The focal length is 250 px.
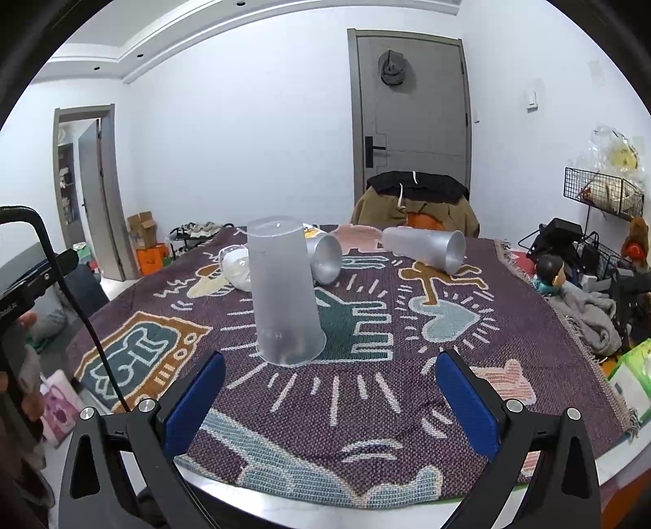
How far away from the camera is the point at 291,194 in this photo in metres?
1.86

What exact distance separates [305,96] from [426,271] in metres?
1.73

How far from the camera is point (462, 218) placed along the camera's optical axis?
0.98 meters

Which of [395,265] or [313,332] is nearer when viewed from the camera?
[313,332]

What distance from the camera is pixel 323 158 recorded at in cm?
170.2

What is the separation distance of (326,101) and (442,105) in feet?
2.79

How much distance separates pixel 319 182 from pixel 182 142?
1.35 meters

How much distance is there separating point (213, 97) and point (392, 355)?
2303 mm

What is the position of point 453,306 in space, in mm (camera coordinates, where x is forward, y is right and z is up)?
(358, 193, -41)

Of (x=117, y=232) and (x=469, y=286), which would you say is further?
(x=117, y=232)

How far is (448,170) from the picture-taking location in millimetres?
1588

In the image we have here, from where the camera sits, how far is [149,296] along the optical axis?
39.4cm

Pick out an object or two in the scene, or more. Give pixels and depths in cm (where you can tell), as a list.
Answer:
- purple patterned cloth (366, 386): 23.9 cm
- frosted clear plastic cup (284, 293)

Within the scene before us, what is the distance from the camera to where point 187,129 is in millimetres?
1673

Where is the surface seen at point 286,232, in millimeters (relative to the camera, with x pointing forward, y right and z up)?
(228, -40, 44)

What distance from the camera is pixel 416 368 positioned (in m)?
0.24

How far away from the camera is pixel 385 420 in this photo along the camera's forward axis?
199mm

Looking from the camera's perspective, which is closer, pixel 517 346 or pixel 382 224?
pixel 517 346
